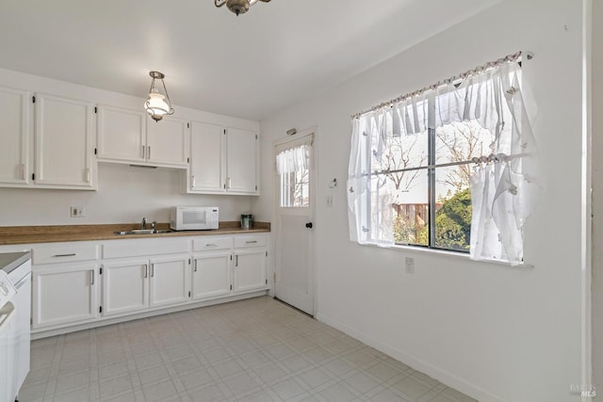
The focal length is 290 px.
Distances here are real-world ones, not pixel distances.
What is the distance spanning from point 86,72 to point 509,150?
353 cm

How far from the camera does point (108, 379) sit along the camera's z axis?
6.66ft

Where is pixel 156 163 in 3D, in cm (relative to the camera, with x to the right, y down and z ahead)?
(-173, -45, 341)

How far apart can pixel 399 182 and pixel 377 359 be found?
1.46 metres

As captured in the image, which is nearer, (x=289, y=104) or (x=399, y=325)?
(x=399, y=325)

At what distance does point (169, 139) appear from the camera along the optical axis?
350 cm

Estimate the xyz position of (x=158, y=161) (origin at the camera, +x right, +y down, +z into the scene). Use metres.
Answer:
(-1.71, -0.47, 3.42)

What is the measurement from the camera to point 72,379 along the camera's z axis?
203 cm

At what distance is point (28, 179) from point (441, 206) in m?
3.72

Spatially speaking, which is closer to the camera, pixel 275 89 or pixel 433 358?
pixel 433 358

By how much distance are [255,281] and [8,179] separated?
2.76 meters

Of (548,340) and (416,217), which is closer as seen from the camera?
(548,340)

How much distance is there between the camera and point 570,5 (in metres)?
1.48

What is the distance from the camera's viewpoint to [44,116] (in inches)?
111

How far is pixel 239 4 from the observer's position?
1221mm

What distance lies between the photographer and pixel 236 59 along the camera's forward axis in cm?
248

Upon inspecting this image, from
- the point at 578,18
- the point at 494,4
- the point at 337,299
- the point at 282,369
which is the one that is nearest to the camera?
the point at 578,18

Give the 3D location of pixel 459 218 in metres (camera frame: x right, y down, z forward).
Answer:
(1.11, 0.13, 2.01)

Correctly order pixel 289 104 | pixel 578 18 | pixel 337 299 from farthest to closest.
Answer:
pixel 289 104 → pixel 337 299 → pixel 578 18

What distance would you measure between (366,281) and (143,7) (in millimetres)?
2651

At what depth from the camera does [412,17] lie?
1.92 meters

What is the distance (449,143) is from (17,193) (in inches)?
162

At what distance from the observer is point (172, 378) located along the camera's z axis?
2.06 metres
